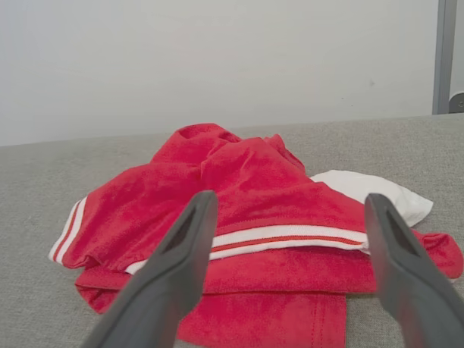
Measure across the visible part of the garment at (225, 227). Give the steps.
True span ≈ 14.2 cm
Opposite edges: (189, 340), (255, 138)
Apparent span = √((255 − 189)² + (340 − 138)²) = 213 px
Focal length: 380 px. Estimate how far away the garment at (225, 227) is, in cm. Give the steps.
Depth = focal length × true span / apparent span = 380 × 14.2 / 213 = 25.3 cm
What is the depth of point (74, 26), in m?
0.687
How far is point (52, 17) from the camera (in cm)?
68.4
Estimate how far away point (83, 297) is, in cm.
27.5
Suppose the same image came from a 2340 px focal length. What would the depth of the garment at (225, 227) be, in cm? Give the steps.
Depth = focal length × true span / apparent span = 2340 × 14.2 / 213 = 156.0 cm
